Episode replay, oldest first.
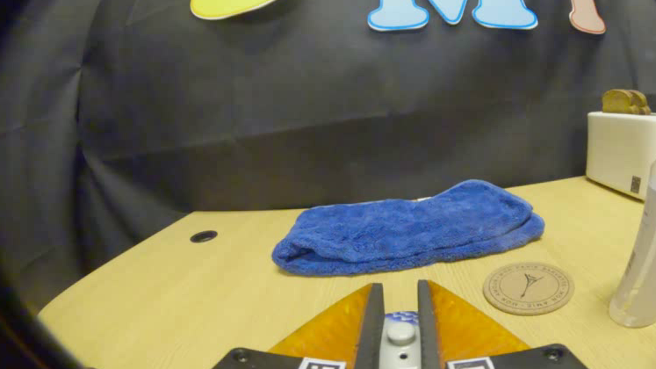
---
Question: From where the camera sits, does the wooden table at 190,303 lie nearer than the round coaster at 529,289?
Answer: no

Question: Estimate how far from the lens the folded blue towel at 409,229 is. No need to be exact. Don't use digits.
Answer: thirty-seven centimetres

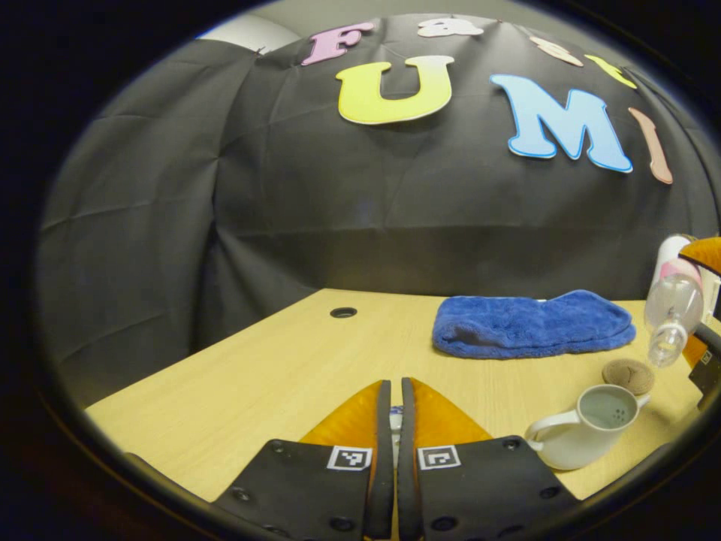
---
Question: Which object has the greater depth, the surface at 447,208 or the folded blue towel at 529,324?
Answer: the surface at 447,208

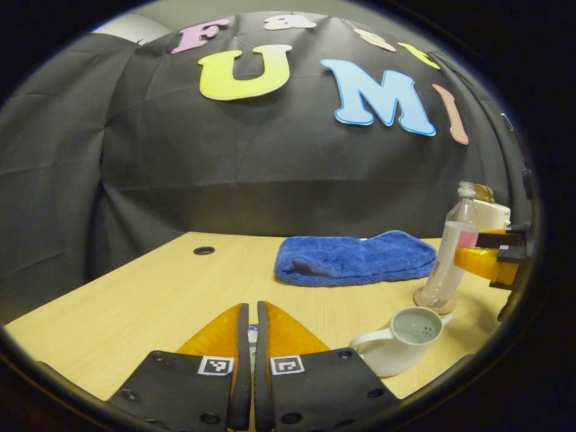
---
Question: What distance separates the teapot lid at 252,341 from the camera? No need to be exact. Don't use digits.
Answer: eight centimetres

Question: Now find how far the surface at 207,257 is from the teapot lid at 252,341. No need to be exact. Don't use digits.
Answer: forty-one centimetres

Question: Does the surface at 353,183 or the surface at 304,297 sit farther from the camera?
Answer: the surface at 353,183

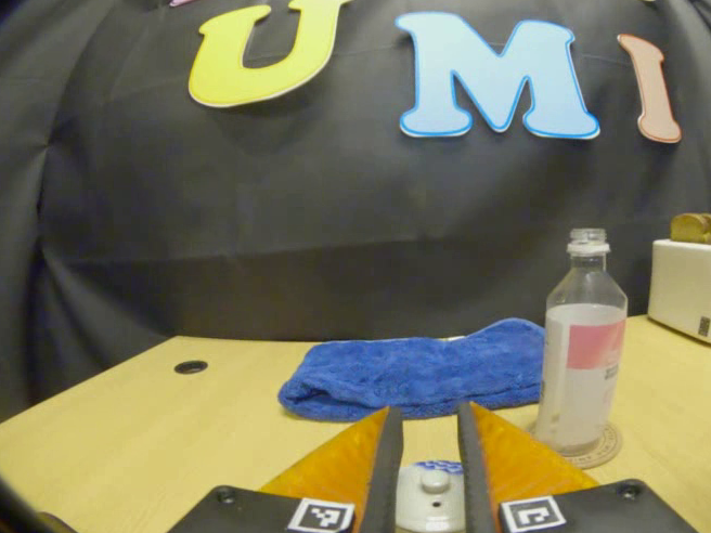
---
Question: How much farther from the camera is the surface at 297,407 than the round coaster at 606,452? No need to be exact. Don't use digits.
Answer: seventeen centimetres

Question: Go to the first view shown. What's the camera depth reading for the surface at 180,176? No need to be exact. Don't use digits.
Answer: sixty-six centimetres

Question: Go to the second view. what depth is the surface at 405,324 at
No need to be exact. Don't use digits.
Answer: forty-five centimetres

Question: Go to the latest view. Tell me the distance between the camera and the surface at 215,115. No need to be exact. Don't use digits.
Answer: sixty centimetres

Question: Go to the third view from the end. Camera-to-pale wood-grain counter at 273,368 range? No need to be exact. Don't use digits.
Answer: thirty centimetres

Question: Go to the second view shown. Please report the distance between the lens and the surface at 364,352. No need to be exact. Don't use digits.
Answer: thirty-five centimetres

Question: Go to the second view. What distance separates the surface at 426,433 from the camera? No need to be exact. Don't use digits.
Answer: eight centimetres

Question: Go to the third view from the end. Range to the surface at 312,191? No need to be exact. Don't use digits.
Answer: sixty-two centimetres

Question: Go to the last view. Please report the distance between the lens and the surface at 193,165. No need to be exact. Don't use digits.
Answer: sixty-one centimetres

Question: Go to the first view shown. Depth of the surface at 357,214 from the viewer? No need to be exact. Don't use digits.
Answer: forty-five centimetres

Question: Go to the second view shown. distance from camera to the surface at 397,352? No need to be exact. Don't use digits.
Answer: thirty-five centimetres

